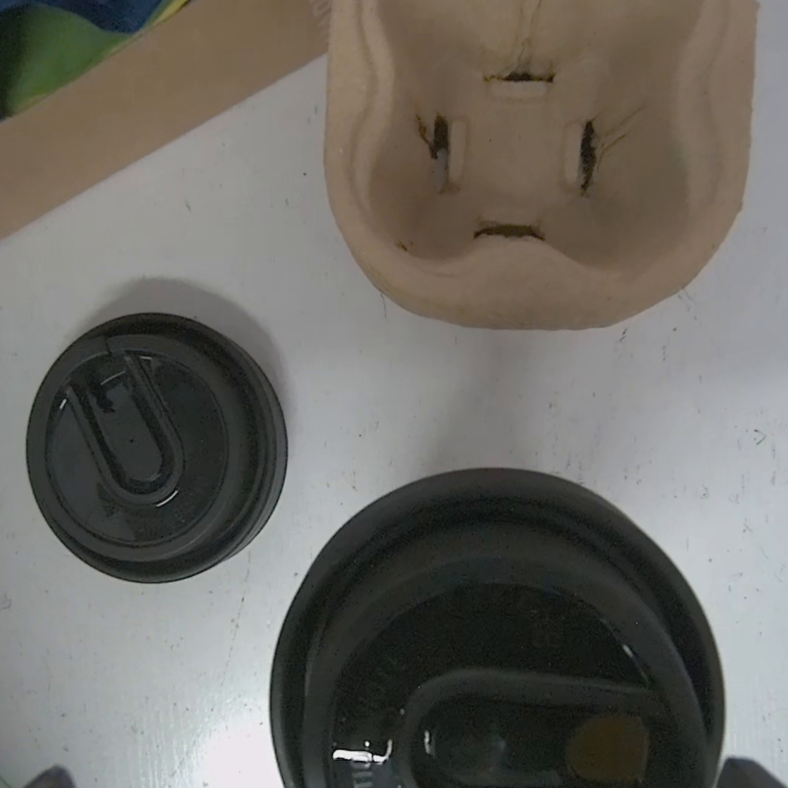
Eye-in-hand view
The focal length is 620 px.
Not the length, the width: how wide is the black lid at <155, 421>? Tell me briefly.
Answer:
In reality, the black lid at <155, 421> is 8.7cm wide.
